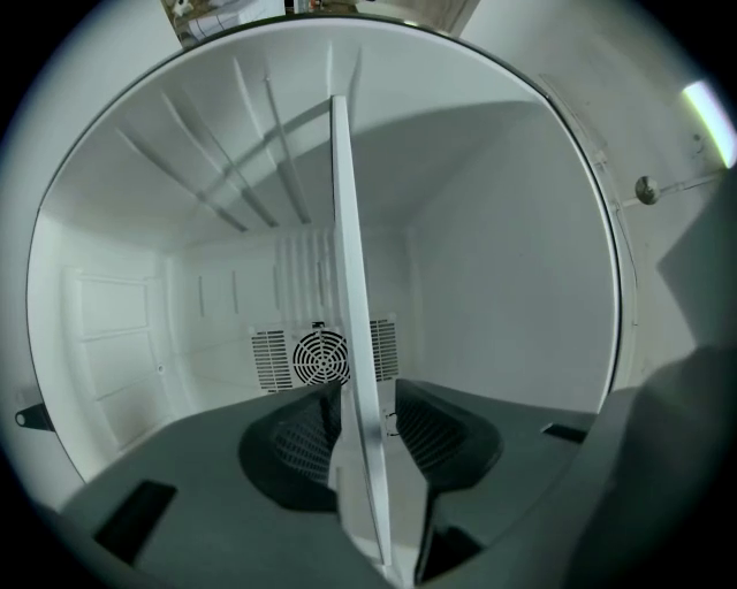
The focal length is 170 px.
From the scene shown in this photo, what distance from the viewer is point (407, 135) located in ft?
0.283

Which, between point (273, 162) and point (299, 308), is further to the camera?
point (299, 308)

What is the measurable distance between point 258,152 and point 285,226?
0.118 m

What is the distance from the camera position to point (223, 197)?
0.115 m

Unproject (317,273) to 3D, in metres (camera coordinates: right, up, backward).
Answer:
(-0.067, 0.028, -0.217)

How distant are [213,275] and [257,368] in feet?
0.475

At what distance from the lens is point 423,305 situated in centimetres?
22.7

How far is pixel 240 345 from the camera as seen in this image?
0.202m

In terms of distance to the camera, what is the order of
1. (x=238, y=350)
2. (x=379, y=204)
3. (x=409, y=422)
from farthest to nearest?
(x=238, y=350) > (x=379, y=204) > (x=409, y=422)

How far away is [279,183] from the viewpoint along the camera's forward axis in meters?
0.119

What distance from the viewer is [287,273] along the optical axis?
21.2cm

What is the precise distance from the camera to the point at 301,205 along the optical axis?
0.518 feet

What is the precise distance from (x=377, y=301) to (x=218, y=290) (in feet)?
0.733

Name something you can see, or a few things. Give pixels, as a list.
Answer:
- white shelf [352, 346]

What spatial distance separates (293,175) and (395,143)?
0.080 meters

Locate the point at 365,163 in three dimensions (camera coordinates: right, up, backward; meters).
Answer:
(-0.003, 0.099, -0.113)

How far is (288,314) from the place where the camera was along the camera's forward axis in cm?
21.2
